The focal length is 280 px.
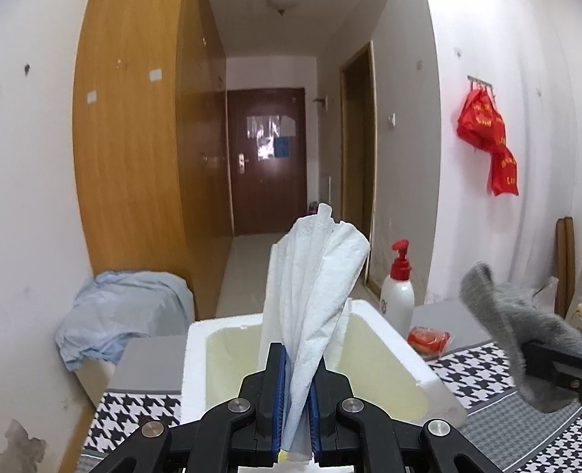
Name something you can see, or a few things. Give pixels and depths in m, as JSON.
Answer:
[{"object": "folded white paper towel", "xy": [315, 279], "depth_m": 0.120}, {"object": "open white foam box", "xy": [402, 366], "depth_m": 0.180}]

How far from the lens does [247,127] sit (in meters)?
3.541

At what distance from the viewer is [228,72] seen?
329.7 cm

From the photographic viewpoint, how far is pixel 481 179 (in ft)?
4.218

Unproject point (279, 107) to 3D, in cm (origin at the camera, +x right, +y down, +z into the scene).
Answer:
(-15.2, -175.9, 352.4)

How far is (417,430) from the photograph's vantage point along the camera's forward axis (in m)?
0.062

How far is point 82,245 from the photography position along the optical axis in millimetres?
1181

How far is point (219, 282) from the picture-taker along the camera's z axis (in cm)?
229.9

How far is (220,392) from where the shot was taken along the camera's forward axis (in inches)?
7.89

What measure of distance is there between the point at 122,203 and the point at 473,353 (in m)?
1.457

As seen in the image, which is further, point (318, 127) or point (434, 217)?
point (318, 127)

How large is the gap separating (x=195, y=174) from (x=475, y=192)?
161.0 centimetres

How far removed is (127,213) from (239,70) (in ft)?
9.835

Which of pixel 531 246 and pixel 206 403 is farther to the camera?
pixel 531 246

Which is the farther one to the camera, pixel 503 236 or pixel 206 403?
pixel 503 236

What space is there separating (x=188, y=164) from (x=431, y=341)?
1.398m

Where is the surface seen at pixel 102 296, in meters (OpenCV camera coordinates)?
(-0.897, 0.252, 1.095)

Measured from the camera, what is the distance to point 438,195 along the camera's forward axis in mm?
1292
